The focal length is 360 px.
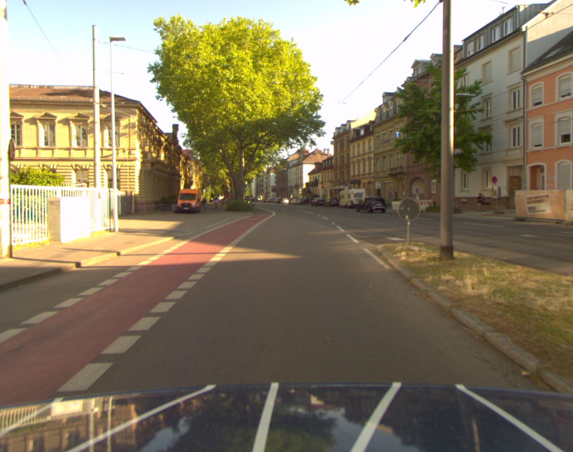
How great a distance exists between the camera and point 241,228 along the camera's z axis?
19513 millimetres

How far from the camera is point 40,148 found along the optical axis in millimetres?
30897

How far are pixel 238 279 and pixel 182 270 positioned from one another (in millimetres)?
2002

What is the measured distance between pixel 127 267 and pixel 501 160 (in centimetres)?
3392

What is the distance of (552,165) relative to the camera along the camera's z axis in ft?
91.7

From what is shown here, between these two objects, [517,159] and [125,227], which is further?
[517,159]

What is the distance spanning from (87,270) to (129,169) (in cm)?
2584

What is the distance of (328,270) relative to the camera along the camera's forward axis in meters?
8.38

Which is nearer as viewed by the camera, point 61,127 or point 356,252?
point 356,252

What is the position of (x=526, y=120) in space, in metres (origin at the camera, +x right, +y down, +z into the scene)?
(19.62, -8.69, 29.78)

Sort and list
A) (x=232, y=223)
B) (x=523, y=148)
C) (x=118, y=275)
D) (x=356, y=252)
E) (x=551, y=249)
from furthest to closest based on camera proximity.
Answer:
1. (x=523, y=148)
2. (x=232, y=223)
3. (x=551, y=249)
4. (x=356, y=252)
5. (x=118, y=275)

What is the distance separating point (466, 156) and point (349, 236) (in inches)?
852

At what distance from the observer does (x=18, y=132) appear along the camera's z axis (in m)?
33.4

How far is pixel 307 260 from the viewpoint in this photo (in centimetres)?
962

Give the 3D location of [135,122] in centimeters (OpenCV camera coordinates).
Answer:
(-1397, -950, 3206)

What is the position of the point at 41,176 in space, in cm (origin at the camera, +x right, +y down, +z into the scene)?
(-1439, -294, 2047)

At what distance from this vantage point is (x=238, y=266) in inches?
349

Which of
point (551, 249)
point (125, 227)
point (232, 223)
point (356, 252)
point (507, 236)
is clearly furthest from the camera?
point (232, 223)

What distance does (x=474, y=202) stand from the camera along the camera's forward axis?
36.4m

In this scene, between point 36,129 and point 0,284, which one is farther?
point 36,129

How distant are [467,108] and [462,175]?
9813 mm

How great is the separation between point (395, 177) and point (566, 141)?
24687 mm

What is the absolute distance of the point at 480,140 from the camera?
30550mm
